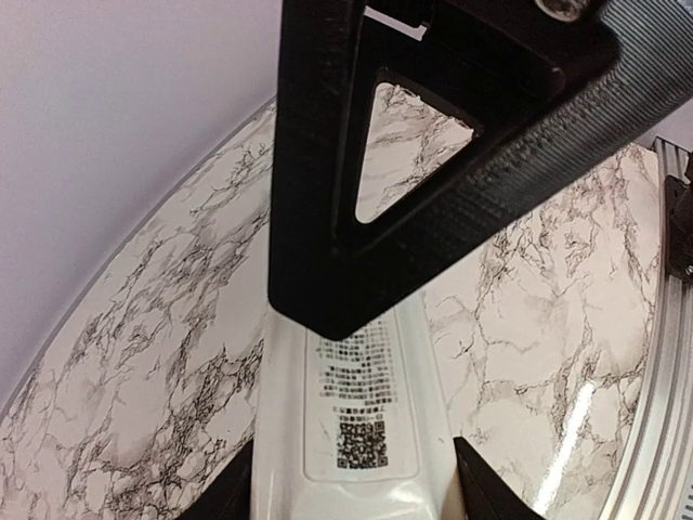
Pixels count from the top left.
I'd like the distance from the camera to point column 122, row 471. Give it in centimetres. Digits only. 31.4
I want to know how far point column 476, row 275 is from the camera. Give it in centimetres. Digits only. 39.0
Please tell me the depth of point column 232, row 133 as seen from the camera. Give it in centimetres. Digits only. 62.7
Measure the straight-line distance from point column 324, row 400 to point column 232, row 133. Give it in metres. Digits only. 0.653
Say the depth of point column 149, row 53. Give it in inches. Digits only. 17.4
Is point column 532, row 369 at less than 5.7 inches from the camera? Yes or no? No.
